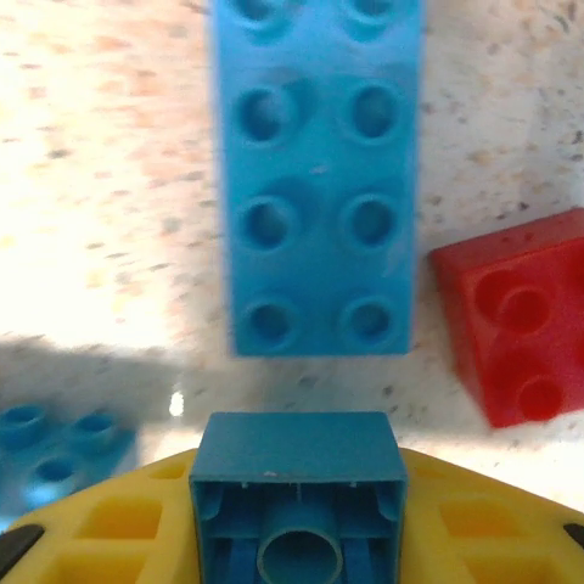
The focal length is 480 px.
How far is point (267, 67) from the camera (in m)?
0.070
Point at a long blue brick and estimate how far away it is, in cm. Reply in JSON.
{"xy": [315, 183], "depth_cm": 7.4}
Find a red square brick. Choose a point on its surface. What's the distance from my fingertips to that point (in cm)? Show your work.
Where the fingertips would meet: pixel (299, 473), depth ≈ 9.3 cm
Red square brick: pixel (559, 316), depth ≈ 8.0 cm
Ahead = object depth - fingertip depth = 8.0 - 9.3 = -1.3 cm
Right of the fingertips ≈ 4.3 cm
Down from the fingertips ≈ -3.1 cm
Total distance = sqrt(ahead^2 + right^2 + down^2) = sqrt((-1.3)^2 + 4.3^2 + (-3.1)^2) = 5.5 cm
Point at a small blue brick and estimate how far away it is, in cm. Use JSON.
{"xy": [297, 486], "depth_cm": 7.3}
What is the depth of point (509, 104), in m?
0.089
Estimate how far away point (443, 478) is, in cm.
7.6
